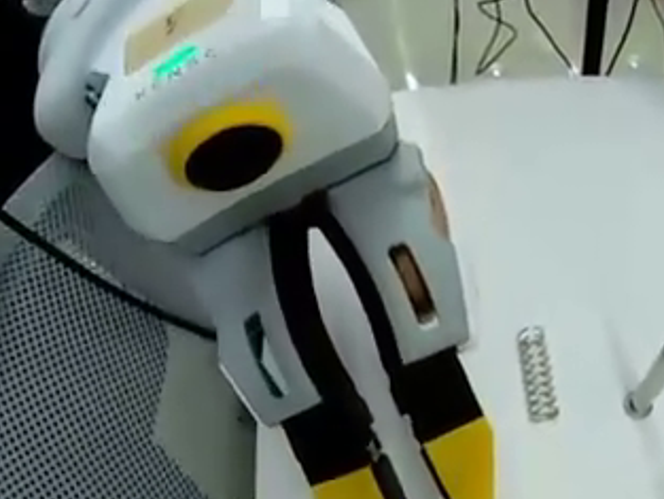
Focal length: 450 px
Of the surface at (631, 455) and the surface at (537, 340), which has the smaller depth? the surface at (631, 455)
Of the surface at (204, 81) and the surface at (73, 366), which has the smaller depth? the surface at (204, 81)
Of the surface at (601, 336) and the surface at (62, 455), which has the smaller depth? the surface at (62, 455)
Estimate the distance between the camera and the surface at (486, 115). about 0.423 meters
